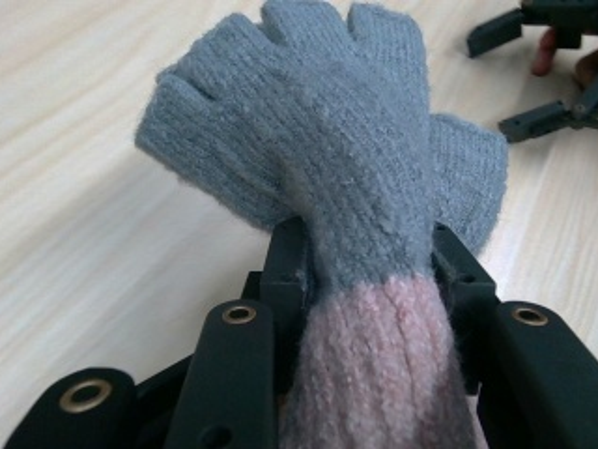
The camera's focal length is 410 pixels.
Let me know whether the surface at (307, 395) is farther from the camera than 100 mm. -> no
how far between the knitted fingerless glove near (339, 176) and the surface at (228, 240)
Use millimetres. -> 134
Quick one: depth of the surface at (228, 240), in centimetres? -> 21.3
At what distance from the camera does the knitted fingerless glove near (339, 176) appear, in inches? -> 3.5
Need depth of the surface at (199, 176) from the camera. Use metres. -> 0.109
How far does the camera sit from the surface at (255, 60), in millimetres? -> 103
